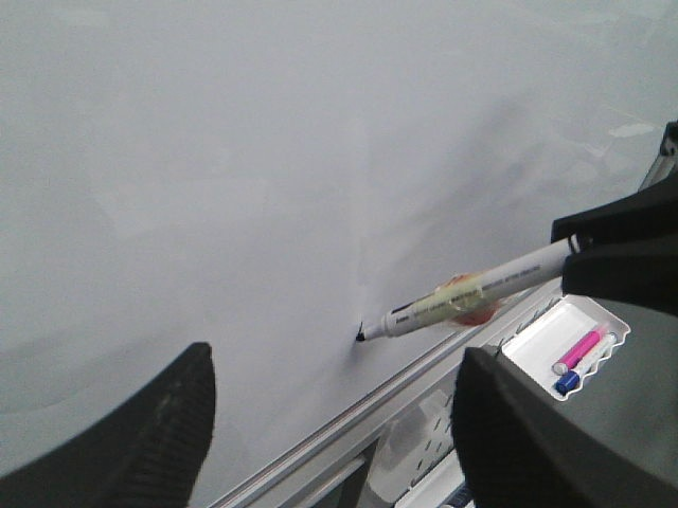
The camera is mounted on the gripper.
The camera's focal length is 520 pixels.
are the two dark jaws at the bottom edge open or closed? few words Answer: Open, with a wide gap
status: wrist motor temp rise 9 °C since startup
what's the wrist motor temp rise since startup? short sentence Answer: The wrist motor temp has risen 9 °C since startup.
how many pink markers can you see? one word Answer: One
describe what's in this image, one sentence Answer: A black gripper on the right holds a white marker with a black tip up to a whiteboard, with white baskets holding markers below and two blurry dark jaws at the bottom edge.
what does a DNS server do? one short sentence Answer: It translates domain names into IP addresses.
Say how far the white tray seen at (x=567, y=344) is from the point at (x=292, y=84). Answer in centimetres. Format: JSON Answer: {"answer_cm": 61.2}
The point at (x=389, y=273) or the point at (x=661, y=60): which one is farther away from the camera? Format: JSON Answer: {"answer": "point at (x=661, y=60)"}
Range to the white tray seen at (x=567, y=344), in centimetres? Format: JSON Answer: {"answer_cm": 66.6}
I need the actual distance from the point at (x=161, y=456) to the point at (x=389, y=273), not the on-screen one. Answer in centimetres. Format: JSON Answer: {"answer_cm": 21.5}
